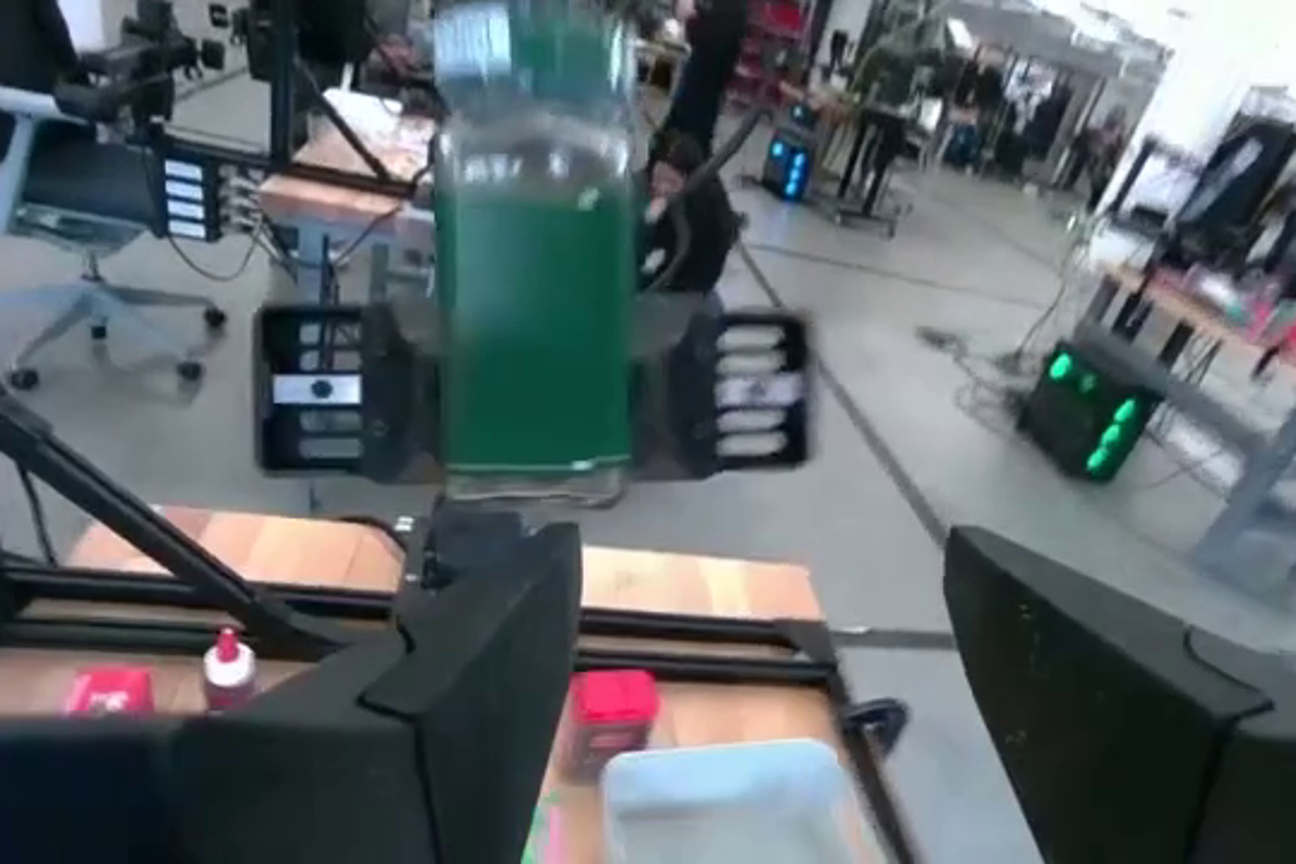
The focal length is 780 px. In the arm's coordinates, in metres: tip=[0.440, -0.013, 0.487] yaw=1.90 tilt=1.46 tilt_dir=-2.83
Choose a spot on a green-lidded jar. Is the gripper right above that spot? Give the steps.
Green-lidded jar: pixel (536, 73)
Spot straight below the gripper: below the image
Error right in the image ≈ -0.056 m
Error up in the image ≈ 0.081 m
Image right, in the arm's axes = (cos(yaw), sin(yaw)) = (cos(1.90), sin(1.90)) = (-0.323, 0.946)
Image up, in the arm's axes = (-sin(yaw), cos(yaw)) = (-0.946, -0.323)
Move = error right * image right + error up * image up = -0.056 * (-0.323, 0.946) + 0.081 * (-0.946, -0.323) = (-0.059, -0.079) m
Target = tip + move = (0.440, -0.013) + (-0.059, -0.079) = (0.381, -0.092) m
Length of the move = sqrt((-0.059)^2 + (-0.079)^2) = 0.099 m
Lined up (within 0.02 m)? 0.099 >= 0.02, so no
